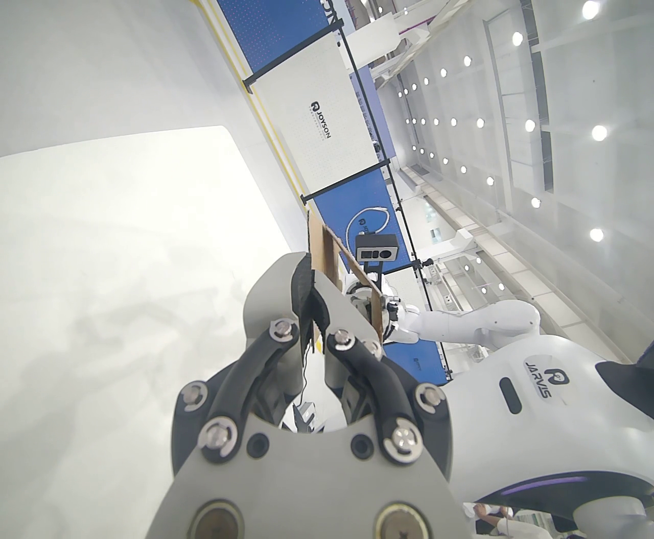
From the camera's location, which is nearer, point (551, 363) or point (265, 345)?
point (265, 345)

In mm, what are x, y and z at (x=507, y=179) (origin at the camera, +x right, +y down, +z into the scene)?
(4182, -2030, 5022)

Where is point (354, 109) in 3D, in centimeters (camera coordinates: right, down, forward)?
(45.9, -180.5, 263.0)

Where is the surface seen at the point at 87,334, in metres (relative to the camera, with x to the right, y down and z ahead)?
(-0.241, 0.064, 0.248)

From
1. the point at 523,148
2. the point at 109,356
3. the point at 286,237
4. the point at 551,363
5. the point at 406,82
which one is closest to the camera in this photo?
the point at 109,356

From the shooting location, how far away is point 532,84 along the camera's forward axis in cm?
367.1

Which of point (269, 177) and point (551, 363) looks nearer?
point (551, 363)

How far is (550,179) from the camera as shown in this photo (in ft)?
13.582

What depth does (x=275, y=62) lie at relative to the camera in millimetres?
2521

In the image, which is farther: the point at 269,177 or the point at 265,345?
the point at 269,177

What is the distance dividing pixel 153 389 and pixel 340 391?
0.312 metres

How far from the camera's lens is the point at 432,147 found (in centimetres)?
684.6

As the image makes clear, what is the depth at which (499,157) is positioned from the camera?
4.964 meters

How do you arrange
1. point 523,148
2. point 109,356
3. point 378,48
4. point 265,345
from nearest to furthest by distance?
1. point 265,345
2. point 109,356
3. point 378,48
4. point 523,148

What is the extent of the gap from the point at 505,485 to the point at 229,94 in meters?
2.968

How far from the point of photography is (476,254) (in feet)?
19.712

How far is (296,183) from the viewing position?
10.537 ft

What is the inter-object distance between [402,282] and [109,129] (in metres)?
3.570

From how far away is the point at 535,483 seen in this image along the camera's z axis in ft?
1.094

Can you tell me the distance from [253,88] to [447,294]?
5591 millimetres

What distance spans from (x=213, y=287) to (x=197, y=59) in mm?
2382

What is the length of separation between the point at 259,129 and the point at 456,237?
219.87 inches

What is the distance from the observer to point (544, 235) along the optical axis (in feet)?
15.096
